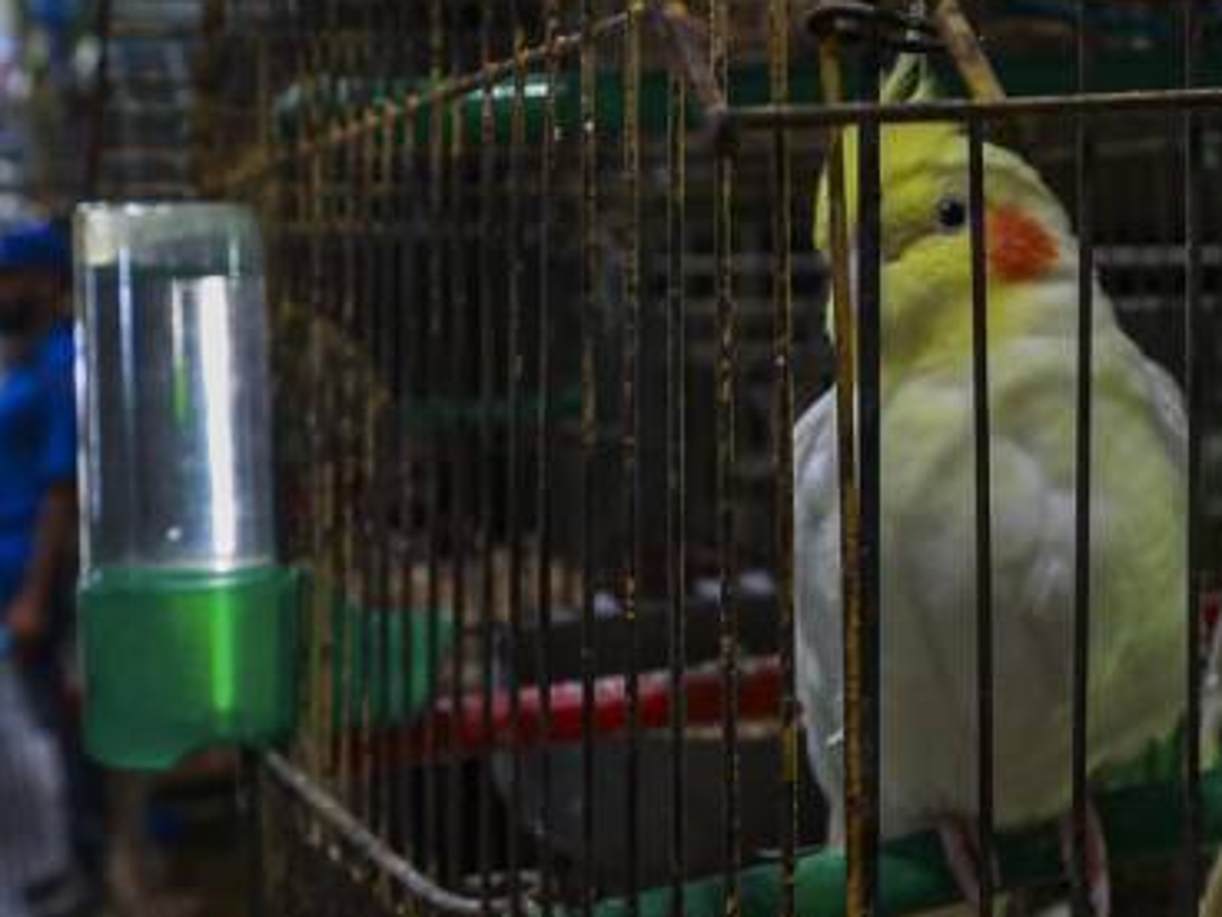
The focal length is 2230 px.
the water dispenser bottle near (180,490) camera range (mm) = 548
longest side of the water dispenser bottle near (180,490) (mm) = 134
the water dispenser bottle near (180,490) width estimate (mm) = 44
